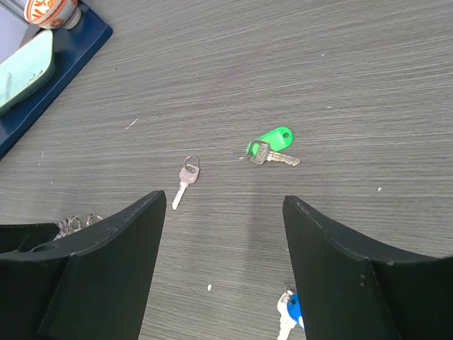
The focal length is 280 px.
When the small silver key at (189, 173) is spotted after the green key at (279, 138) during a straight side-to-side glance across the photo, toward which side, left or right, is the glance moving?
Left
If a push sent the small silver key at (189, 173) sliding toward the green key at (279, 138), which direction would it head from the camera's viewpoint, right or left?
Right
